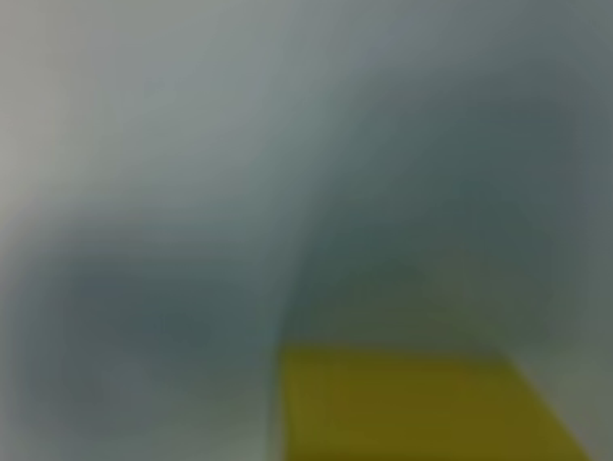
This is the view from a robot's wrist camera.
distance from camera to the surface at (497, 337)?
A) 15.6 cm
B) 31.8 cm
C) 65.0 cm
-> A)
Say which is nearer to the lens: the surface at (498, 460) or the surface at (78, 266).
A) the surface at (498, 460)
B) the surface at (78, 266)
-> A)
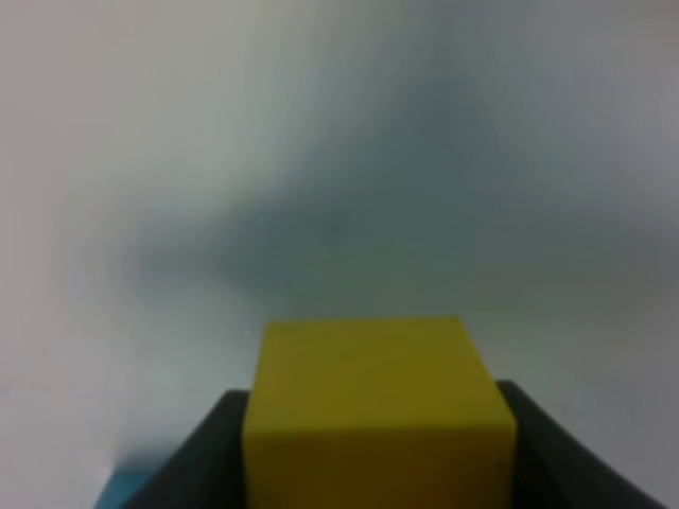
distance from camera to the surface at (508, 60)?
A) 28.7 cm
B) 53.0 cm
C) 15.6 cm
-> C)
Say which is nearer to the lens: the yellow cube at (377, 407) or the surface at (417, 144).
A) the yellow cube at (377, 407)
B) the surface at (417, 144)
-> A)
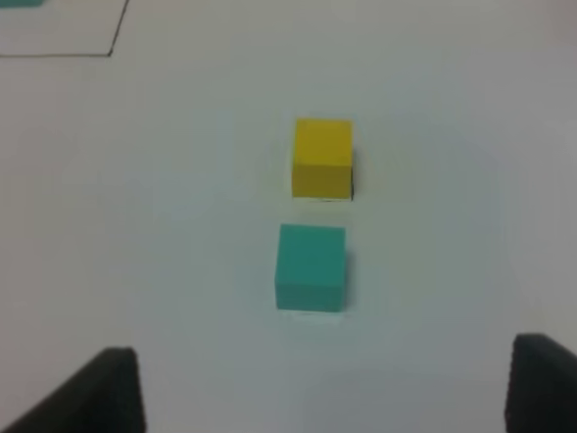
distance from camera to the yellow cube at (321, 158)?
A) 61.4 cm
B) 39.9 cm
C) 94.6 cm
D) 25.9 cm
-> B)
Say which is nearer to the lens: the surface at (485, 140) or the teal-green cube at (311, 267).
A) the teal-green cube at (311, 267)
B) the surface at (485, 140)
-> A)
